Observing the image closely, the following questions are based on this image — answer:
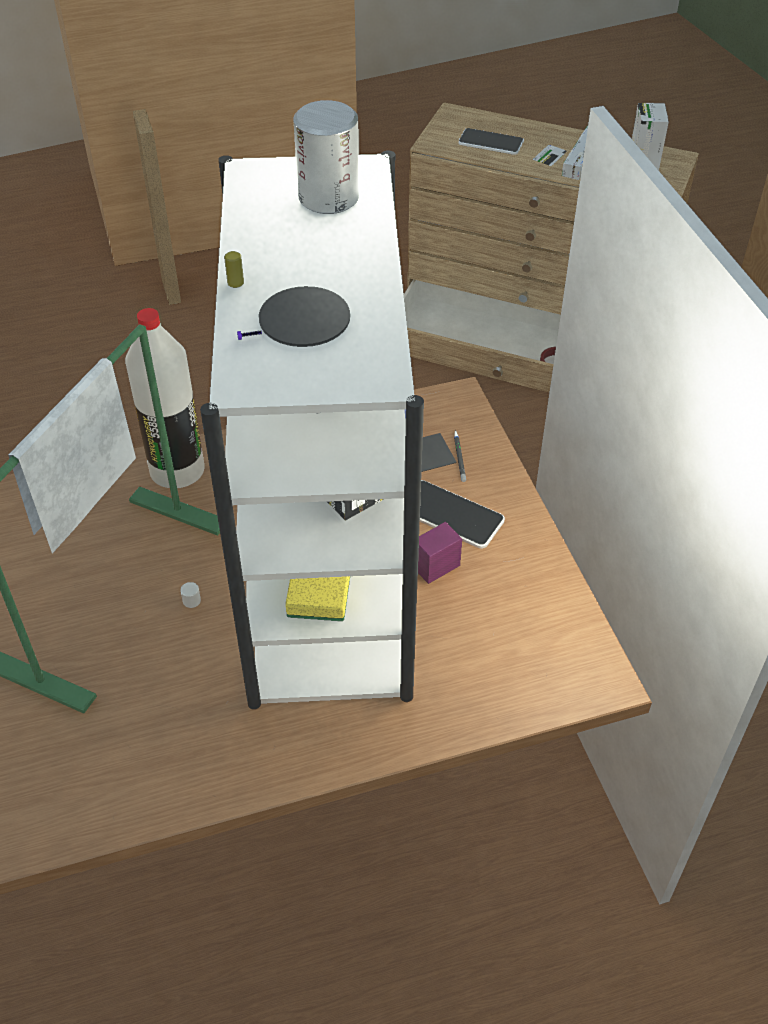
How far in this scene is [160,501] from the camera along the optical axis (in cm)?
179.0

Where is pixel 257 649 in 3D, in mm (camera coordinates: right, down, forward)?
(-176, 191, 1606)

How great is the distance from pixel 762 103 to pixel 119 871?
3402 mm

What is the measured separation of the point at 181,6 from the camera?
116.39 inches

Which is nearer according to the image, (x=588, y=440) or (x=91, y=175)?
(x=588, y=440)

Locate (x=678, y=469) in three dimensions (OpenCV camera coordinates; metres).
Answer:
(0.428, -0.062, 1.675)

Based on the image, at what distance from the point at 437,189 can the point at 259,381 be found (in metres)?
1.968

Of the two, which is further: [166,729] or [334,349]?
[166,729]

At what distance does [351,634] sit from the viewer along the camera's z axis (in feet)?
4.791

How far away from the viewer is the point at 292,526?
140.4 cm

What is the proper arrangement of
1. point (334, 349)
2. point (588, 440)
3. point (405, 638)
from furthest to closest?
point (588, 440) → point (405, 638) → point (334, 349)

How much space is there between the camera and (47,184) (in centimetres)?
374.7

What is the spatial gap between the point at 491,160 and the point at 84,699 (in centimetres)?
191.1

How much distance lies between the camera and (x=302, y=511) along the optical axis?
1420mm

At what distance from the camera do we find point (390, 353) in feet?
3.973

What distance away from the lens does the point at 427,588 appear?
1.692 m

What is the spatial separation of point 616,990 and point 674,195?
1.366m
